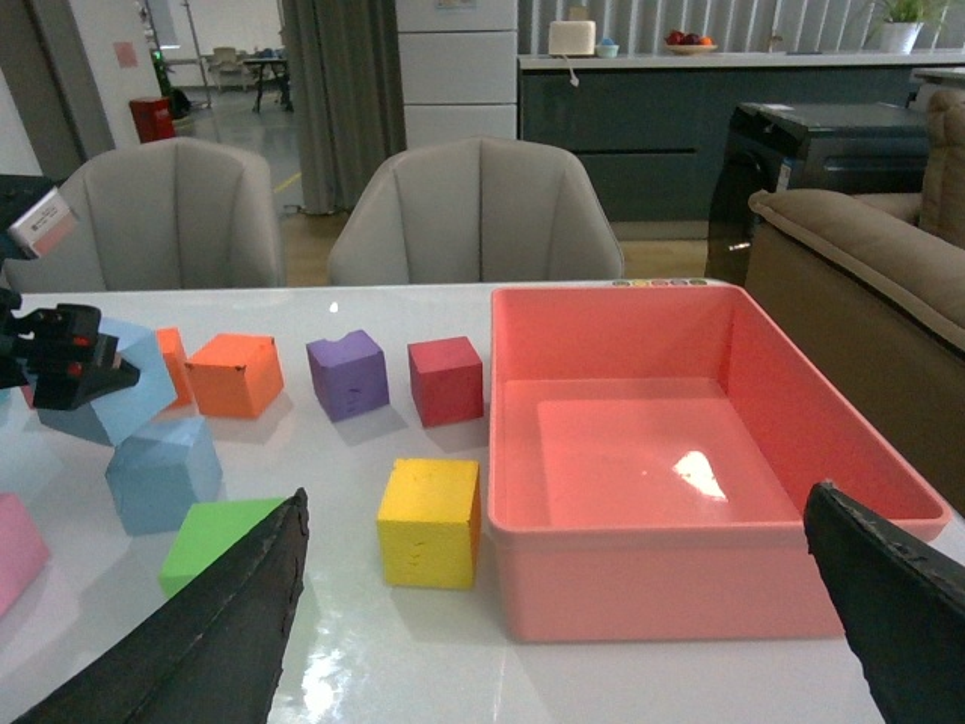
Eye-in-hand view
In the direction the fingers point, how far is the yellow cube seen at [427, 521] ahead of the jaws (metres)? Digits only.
0.20
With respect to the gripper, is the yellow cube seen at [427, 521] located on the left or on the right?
left
